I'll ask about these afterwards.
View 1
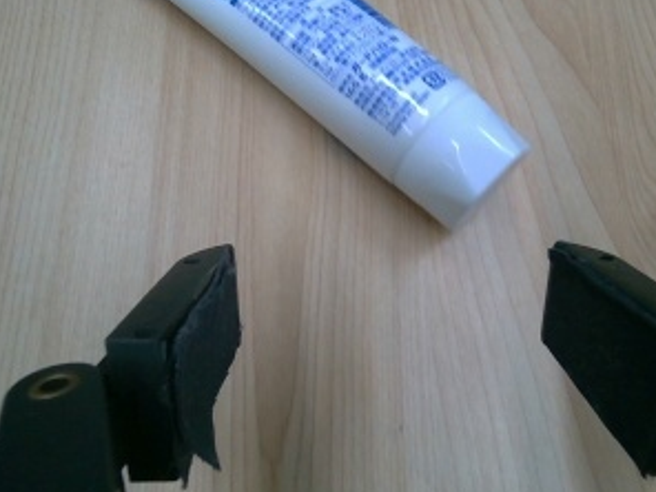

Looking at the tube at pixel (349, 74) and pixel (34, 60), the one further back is pixel (34, 60).
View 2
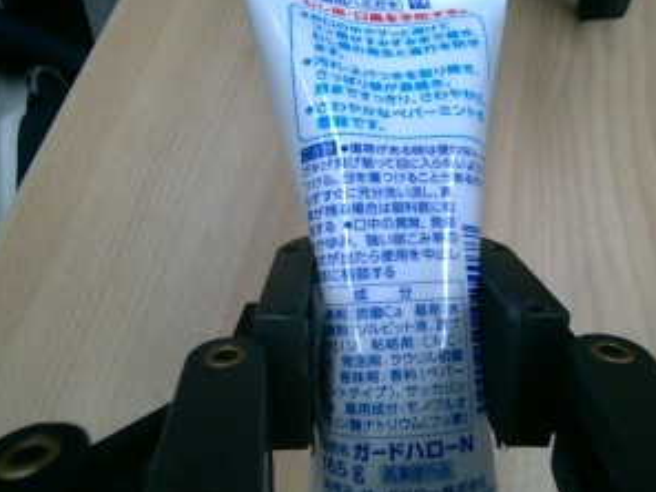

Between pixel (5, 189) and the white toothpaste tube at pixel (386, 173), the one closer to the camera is the white toothpaste tube at pixel (386, 173).
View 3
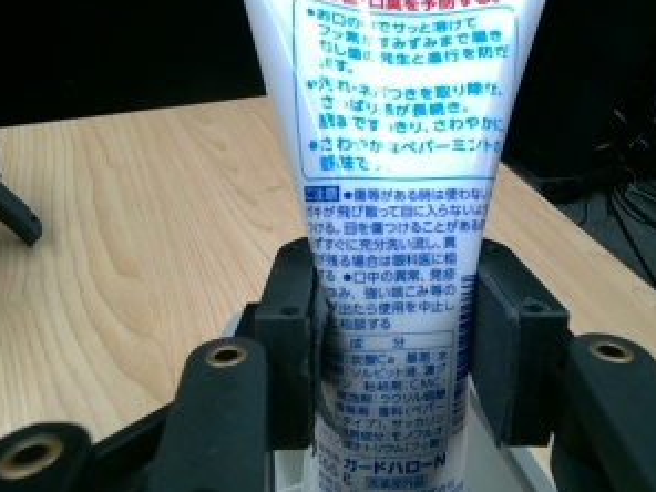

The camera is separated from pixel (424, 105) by 7.6 centimeters.
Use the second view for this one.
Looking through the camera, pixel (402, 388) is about 7.9 centimeters away.
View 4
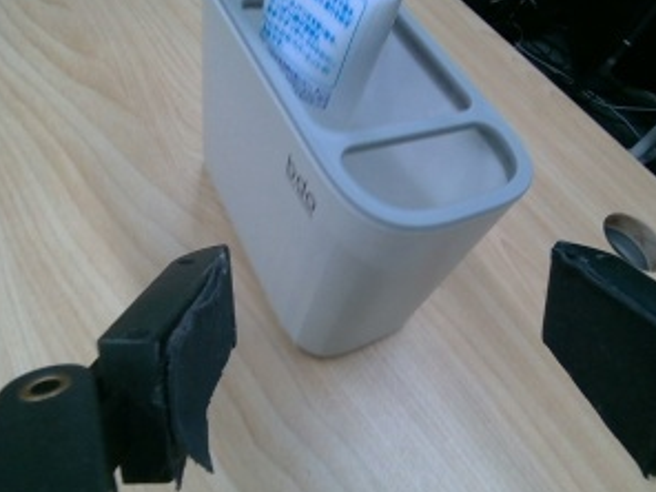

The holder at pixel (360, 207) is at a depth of 13.5 centimeters.
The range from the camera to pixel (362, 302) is 18.0 centimeters.
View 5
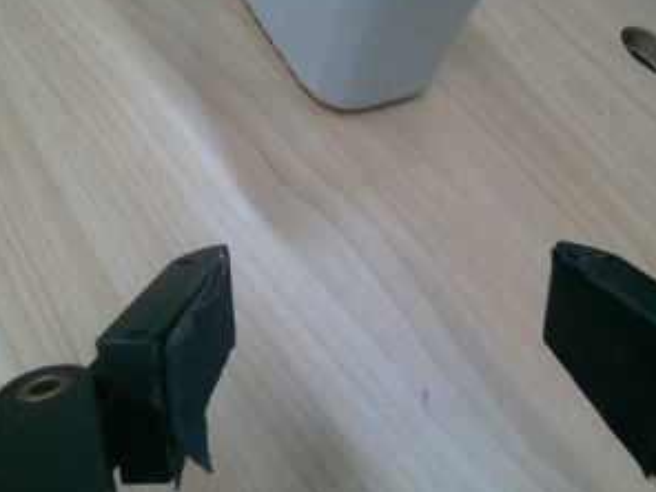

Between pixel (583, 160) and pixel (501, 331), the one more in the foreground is pixel (501, 331).
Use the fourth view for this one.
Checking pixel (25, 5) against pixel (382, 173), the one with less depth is pixel (382, 173).
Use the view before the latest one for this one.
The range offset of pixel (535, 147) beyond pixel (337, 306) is 18.0 centimeters.
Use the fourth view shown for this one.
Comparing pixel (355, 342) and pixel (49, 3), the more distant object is pixel (49, 3).
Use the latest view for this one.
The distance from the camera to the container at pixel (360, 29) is 17.2 centimeters.
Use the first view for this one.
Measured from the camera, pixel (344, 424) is 14.5 centimeters away.
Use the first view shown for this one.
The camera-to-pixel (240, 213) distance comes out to 16.1 centimeters.
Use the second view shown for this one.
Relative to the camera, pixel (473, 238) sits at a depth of 8.2 centimeters.
